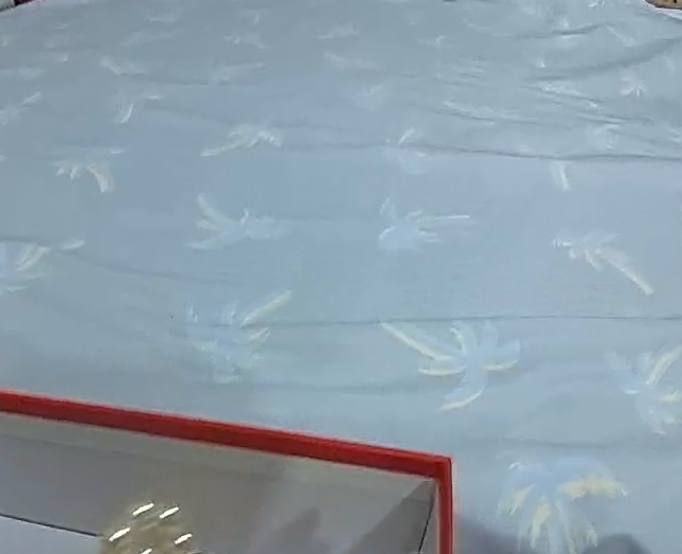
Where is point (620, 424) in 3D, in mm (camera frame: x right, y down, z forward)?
(98, 46, 210)

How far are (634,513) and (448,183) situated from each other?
7.96 inches

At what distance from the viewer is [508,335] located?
0.803ft

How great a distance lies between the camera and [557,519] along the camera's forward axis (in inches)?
7.07

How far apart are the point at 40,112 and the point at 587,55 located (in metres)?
0.492

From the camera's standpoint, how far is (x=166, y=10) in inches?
24.93

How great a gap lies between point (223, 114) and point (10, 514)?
27.6cm

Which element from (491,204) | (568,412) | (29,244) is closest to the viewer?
(568,412)

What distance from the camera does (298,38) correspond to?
0.546 meters

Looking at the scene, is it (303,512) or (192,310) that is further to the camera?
(192,310)

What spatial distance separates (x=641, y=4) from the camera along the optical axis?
761mm

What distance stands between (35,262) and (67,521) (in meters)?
0.124

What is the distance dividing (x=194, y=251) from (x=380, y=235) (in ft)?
0.271

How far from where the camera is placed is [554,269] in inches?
11.27

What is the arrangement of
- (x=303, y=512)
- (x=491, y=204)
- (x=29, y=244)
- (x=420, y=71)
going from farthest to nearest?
(x=420, y=71) > (x=491, y=204) > (x=29, y=244) > (x=303, y=512)

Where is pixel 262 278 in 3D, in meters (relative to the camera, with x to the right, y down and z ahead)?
(-0.032, 0.000, 0.267)

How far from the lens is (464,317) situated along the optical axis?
9.98 inches

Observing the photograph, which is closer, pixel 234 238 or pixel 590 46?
pixel 234 238

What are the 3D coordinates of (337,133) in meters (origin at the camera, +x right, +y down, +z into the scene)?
(-0.001, -0.085, 0.383)

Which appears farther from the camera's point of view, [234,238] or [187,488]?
[234,238]

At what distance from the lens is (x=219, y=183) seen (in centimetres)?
32.7

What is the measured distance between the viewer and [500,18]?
0.663m

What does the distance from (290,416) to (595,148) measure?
304mm
